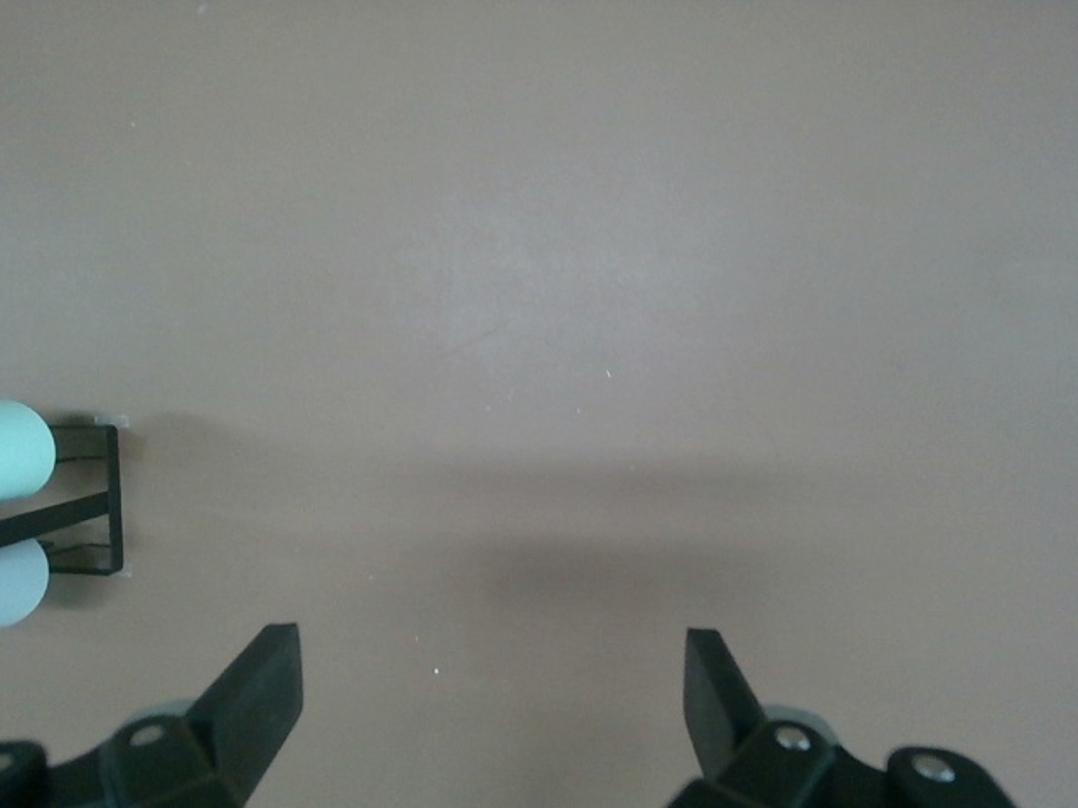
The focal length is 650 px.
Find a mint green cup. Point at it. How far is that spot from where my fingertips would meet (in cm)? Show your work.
Where the fingertips would meet: at (500, 643), depth ≈ 16.4 cm
Mint green cup: at (21, 448), depth ≈ 46.8 cm
Forward = object depth - fingertip depth = 46.8 - 16.4 = 30.4 cm
Right of the fingertips ≈ -36.8 cm
Down from the fingertips ≈ -2.9 cm
Total distance = sqrt(forward^2 + right^2 + down^2) = sqrt(30.4^2 + (-36.8)^2 + (-2.9)^2) = 47.8 cm
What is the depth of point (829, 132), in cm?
51.8
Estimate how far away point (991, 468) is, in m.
0.53
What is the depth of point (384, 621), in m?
0.57
